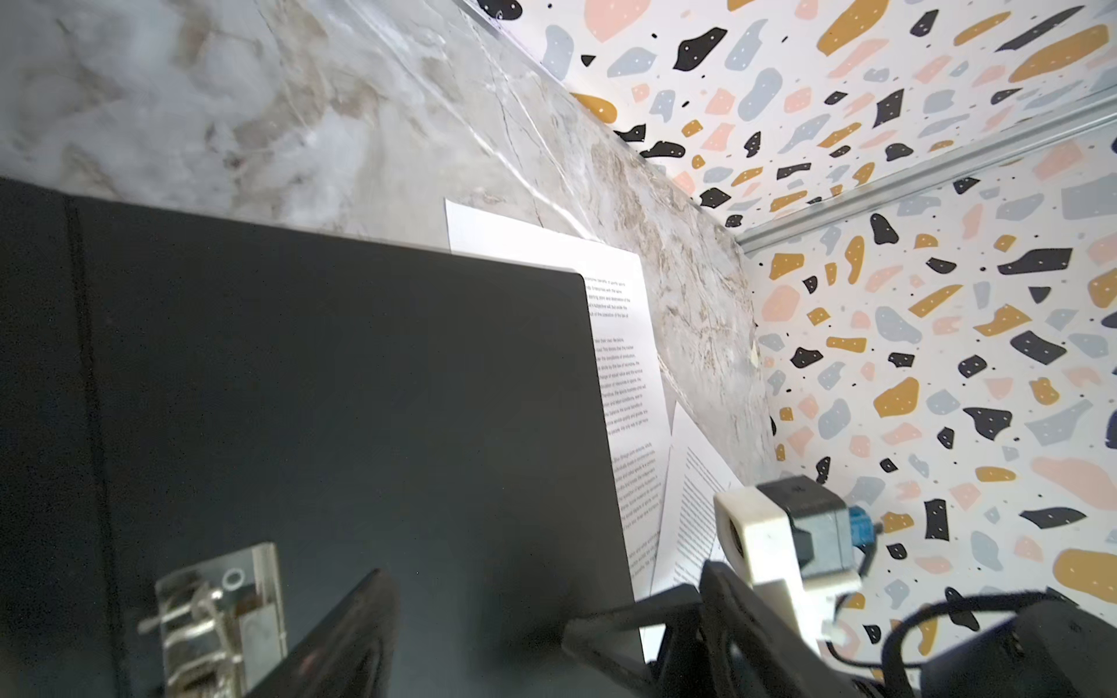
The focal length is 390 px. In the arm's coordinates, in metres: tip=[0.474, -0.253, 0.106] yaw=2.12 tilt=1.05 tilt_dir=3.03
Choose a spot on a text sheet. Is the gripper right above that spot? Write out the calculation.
Text sheet: at (623, 362)
Where the gripper would land: (379, 555)
Offset right in the picture ≈ 0.183 m
Offset up in the picture ≈ 0.113 m
Picture right, in the arm's axes = (cos(yaw), sin(yaw)) = (cos(2.12), sin(2.12)) = (-0.522, 0.853)
Picture up, in the arm's axes = (-sin(yaw), cos(yaw)) = (-0.853, -0.522)
Move = offset right · picture right + offset up · picture up = 0.183 · (-0.522, 0.853) + 0.113 · (-0.853, -0.522) = (-0.192, 0.097) m
Target = tip + move = (0.474, -0.253) + (-0.192, 0.097) = (0.282, -0.156) m
Length of the move = √((-0.192)² + 0.097²) = 0.215 m
Lined up (within 0.02 m)? 0.215 ≥ 0.02, so no
